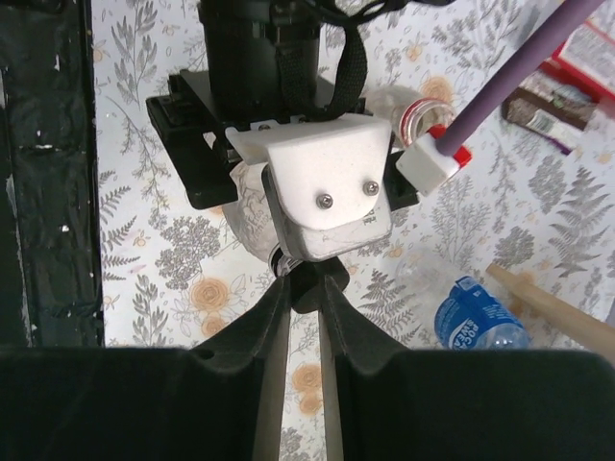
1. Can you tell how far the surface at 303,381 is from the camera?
Approximately 47.8 cm
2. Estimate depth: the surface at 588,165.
Approximately 48.0 cm
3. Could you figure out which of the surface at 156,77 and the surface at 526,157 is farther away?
The surface at 526,157
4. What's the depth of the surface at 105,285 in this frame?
Approximately 38.6 cm
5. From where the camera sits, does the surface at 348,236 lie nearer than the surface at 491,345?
Yep
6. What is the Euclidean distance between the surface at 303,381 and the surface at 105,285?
Approximately 26.0 cm
